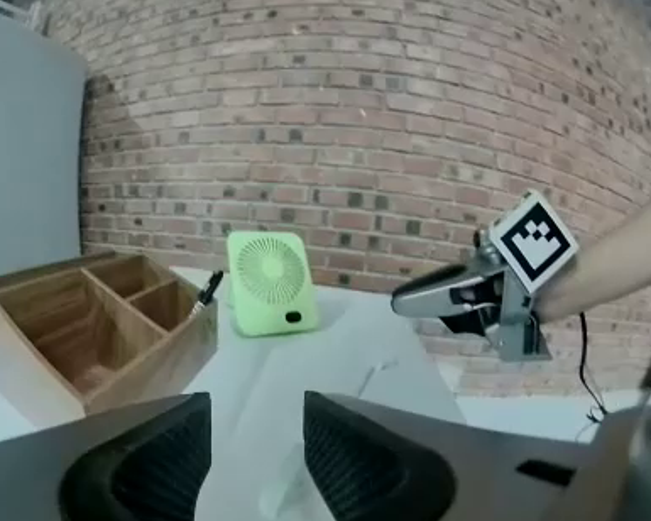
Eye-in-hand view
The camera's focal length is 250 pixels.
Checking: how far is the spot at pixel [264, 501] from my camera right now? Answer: I'd say 13.1 centimetres.
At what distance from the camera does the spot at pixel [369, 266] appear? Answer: Somewhere near 79.1 centimetres.
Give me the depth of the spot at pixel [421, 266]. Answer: I'd estimate 79.4 centimetres.
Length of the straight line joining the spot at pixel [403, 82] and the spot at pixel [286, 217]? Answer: Best guess: 53.8 centimetres.
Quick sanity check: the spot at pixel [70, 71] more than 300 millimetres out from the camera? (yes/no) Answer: yes
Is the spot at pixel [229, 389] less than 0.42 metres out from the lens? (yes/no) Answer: yes
